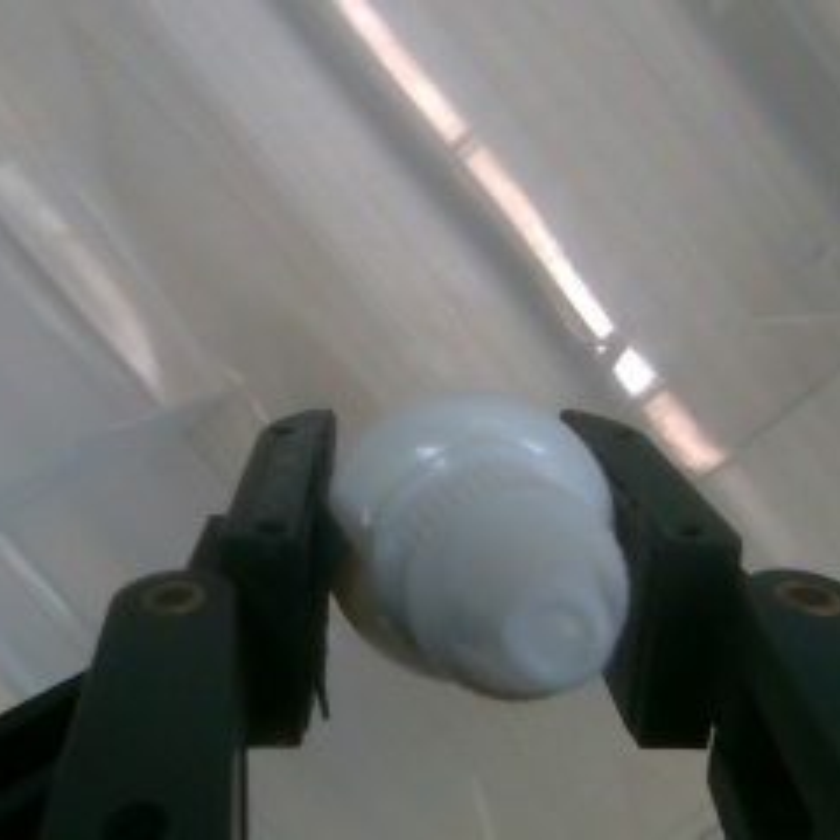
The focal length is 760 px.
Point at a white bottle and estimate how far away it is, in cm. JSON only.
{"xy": [484, 572], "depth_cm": 6.7}
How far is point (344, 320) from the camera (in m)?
0.190
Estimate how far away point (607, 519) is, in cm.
8.4
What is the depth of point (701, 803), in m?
0.210
